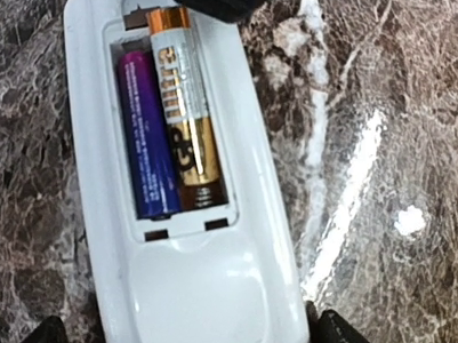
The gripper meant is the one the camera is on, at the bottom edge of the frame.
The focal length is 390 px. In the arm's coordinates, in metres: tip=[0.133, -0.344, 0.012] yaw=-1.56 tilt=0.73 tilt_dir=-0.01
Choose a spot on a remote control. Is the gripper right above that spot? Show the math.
Remote control: pixel (199, 304)
Where the gripper would land: (192, 336)
Offset right in the picture ≈ 0.001 m
Offset up in the picture ≈ 0.011 m
Picture right, in the arm's axes = (cos(yaw), sin(yaw)) = (cos(-1.56), sin(-1.56)) = (0.011, -1.000)
Picture up, in the arm's axes = (-sin(yaw), cos(yaw)) = (1.000, 0.011)
Move = offset right × picture right + offset up × picture up = 0.001 × (0.011, -1.000) + 0.011 × (1.000, 0.011) = (0.011, -0.001) m
Goal = tip + move = (0.133, -0.344) + (0.011, -0.001) = (0.144, -0.345) m
Distance to move = √(0.011² + (-0.001)²) = 0.011 m
Lined up (within 0.02 m)? 0.011 < 0.02, so yes
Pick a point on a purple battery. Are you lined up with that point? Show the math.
Purple battery: pixel (147, 133)
Where the gripper would land: (192, 336)
Offset right in the picture ≈ -0.010 m
Offset up in the picture ≈ 0.050 m
Picture right, in the arm's axes = (cos(yaw), sin(yaw)) = (cos(-1.56), sin(-1.56)) = (0.011, -1.000)
Picture up, in the arm's axes = (-sin(yaw), cos(yaw)) = (1.000, 0.011)
Move = offset right × picture right + offset up × picture up = -0.010 × (0.011, -1.000) + 0.050 × (1.000, 0.011) = (0.050, 0.011) m
Goal = tip + move = (0.133, -0.344) + (0.050, 0.011) = (0.183, -0.333) m
Distance to move = √(0.050² + 0.011²) = 0.051 m
Lined up (within 0.02 m)? 0.051 ≥ 0.02, so no
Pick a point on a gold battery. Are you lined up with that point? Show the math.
Gold battery: pixel (187, 116)
Where the gripper would land: (192, 336)
Offset right in the picture ≈ 0.000 m
Offset up in the picture ≈ 0.053 m
Picture right, in the arm's axes = (cos(yaw), sin(yaw)) = (cos(-1.56), sin(-1.56)) = (0.011, -1.000)
Picture up, in the arm's axes = (-sin(yaw), cos(yaw)) = (1.000, 0.011)
Move = offset right × picture right + offset up × picture up = 0.000 × (0.011, -1.000) + 0.053 × (1.000, 0.011) = (0.053, 0.001) m
Goal = tip + move = (0.133, -0.344) + (0.053, 0.001) = (0.186, -0.343) m
Distance to move = √(0.053² + 0.001²) = 0.053 m
Lined up (within 0.02 m)? 0.053 ≥ 0.02, so no
